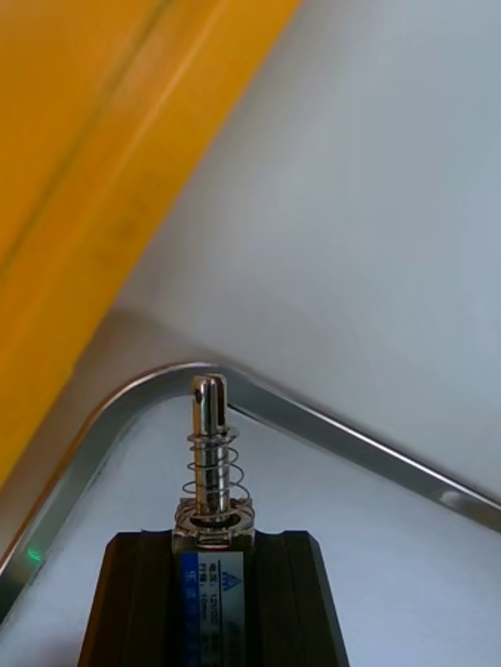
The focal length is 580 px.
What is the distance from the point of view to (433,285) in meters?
0.24

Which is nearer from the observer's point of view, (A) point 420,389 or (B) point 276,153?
(B) point 276,153

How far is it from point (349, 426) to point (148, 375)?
9.9 cm

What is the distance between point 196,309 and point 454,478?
0.513 feet

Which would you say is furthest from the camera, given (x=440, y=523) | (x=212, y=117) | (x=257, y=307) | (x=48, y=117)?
(x=440, y=523)

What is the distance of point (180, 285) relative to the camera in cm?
20.9

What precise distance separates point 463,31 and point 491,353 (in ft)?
0.45

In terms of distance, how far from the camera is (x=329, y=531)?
0.27 meters

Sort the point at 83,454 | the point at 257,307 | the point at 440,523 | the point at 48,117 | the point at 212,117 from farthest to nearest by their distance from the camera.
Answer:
1. the point at 440,523
2. the point at 257,307
3. the point at 83,454
4. the point at 48,117
5. the point at 212,117

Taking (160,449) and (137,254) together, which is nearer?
(137,254)

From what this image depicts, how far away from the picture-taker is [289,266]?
0.722 ft

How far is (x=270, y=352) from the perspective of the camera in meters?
0.23

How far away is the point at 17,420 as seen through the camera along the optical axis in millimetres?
138

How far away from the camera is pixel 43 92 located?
0.17 metres

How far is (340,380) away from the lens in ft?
0.81

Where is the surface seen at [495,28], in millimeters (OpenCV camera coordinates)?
(92, -114, 211)

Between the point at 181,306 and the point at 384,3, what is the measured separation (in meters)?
0.13

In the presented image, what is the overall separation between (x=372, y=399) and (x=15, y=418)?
15.9cm

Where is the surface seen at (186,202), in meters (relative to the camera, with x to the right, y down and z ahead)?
(-0.022, -0.046, 0.198)

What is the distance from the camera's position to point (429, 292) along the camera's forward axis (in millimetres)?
245

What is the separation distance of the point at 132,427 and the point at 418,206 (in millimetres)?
139

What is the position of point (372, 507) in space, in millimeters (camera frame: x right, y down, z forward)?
(55, 78, 273)

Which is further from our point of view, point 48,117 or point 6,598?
point 6,598
